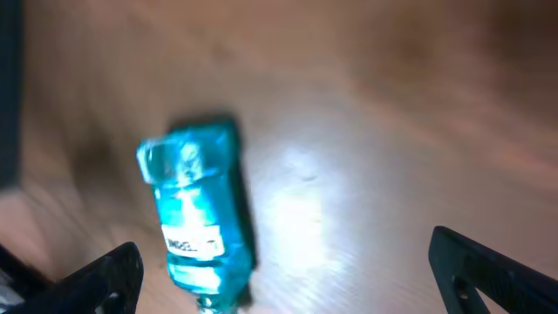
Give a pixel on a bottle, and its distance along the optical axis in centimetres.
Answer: (196, 217), 21.4 centimeters
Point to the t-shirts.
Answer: The camera can't see the t-shirts from here.
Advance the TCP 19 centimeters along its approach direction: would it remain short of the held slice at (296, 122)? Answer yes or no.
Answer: I can't tell, because I don't see any held slice.
